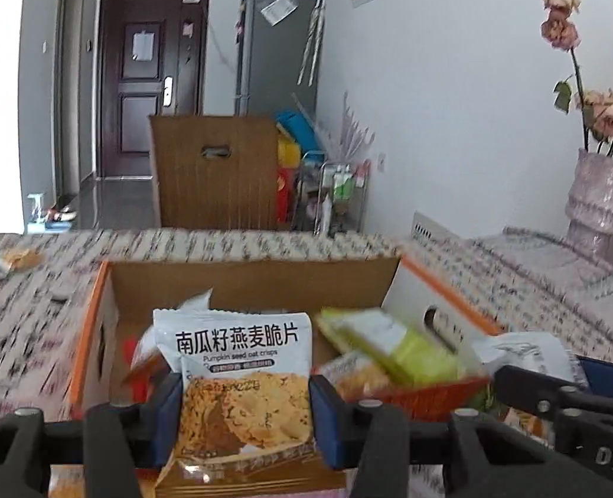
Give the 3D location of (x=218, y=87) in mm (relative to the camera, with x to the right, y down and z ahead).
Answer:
(-916, -1761, 4509)

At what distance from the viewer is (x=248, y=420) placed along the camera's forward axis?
0.138 meters

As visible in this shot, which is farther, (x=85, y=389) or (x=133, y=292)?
(x=133, y=292)

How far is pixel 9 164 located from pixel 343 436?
287.4 centimetres

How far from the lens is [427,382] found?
30.7cm

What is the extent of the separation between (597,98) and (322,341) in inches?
27.80

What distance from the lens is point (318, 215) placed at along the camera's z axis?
7.630 feet

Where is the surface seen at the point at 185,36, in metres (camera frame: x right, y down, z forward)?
(-1.226, -2.312, 4.240)

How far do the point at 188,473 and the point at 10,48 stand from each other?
2.861 metres

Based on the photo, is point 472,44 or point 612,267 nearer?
point 612,267

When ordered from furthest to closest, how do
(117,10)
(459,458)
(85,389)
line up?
(117,10) → (85,389) → (459,458)

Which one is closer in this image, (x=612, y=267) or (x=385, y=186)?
(x=612, y=267)

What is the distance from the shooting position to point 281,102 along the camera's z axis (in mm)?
3062

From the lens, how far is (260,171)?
130.6 cm

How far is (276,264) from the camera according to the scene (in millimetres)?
458

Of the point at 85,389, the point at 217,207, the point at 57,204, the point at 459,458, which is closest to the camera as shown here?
the point at 459,458

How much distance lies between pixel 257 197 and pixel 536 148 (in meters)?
0.836

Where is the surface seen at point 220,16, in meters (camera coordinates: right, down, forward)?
(-0.847, -2.525, 4.232)

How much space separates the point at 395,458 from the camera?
0.076 m

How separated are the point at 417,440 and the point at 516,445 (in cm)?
2.4

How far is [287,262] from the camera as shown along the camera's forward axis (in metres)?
0.462

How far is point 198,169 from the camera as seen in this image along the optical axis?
3.970ft

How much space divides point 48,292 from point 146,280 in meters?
0.156
